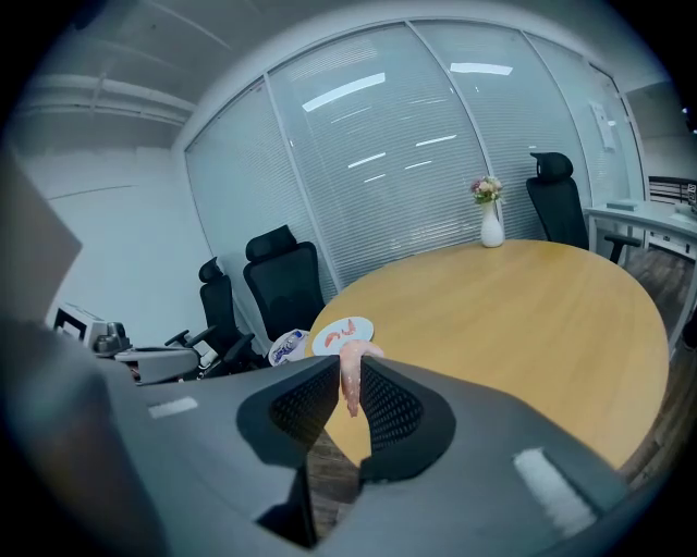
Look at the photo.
Seen from the camera, the spot at pixel [404, 157] lies further off than the shrimp at [351, 379] by about 63.1cm.
Seen from the camera, the spot at pixel [392, 239] lies further off than the spot at pixel [297, 350] by about 13.4cm.
Seen from the camera, the spot at pixel [320, 261] lies further off than the spot at pixel [414, 277] by about 45.9cm.
Seen from the camera, the spot at pixel [357, 220] lies further off than the spot at pixel [427, 262] by about 22.0cm.
The estimated distance from the spot at pixel [357, 220] to the shrimp at [351, 379] is 89.6cm.
Measured point to point, the spot at pixel [404, 157] and the spot at pixel [297, 350] are 114.6cm apart.
